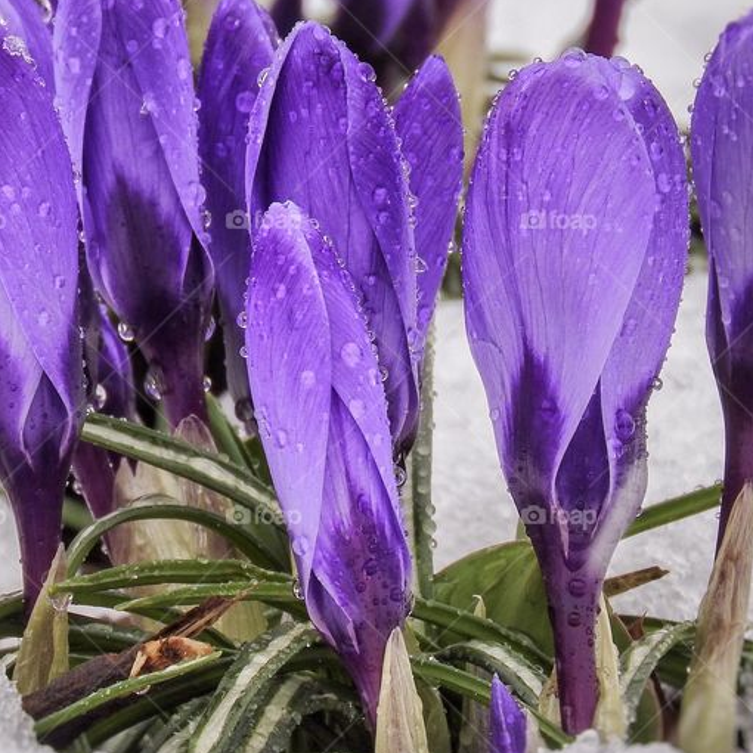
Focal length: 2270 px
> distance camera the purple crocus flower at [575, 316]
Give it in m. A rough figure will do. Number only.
0.27
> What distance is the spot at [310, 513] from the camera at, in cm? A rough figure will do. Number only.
28
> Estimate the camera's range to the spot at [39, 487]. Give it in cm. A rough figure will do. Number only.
30
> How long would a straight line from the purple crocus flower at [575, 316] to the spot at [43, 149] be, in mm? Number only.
69
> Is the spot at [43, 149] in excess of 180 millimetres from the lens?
yes
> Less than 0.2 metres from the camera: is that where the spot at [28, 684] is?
no
